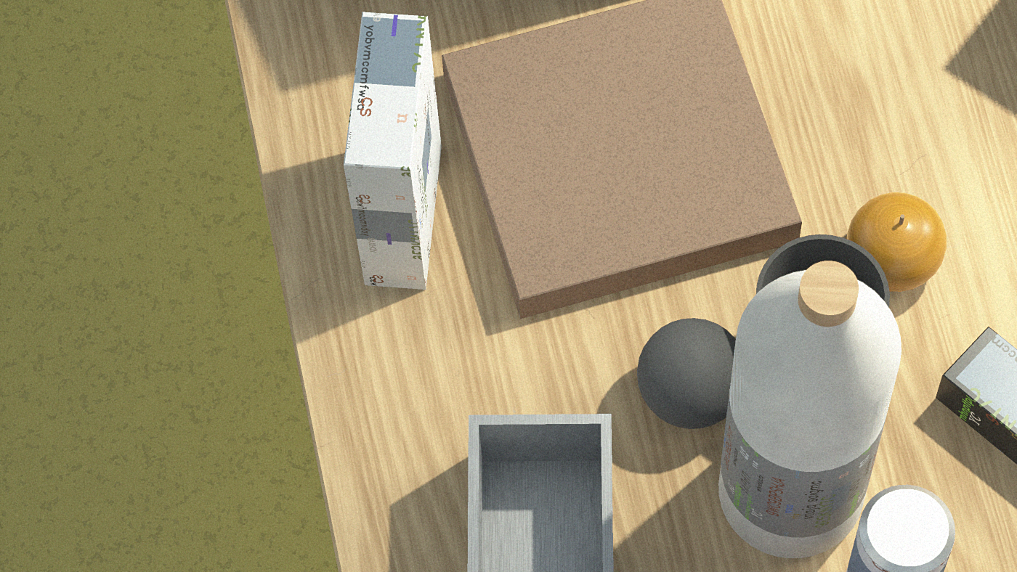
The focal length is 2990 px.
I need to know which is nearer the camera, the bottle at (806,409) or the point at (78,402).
The bottle at (806,409)

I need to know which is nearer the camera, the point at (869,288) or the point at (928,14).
The point at (869,288)

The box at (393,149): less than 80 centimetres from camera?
No

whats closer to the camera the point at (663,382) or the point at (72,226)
The point at (663,382)

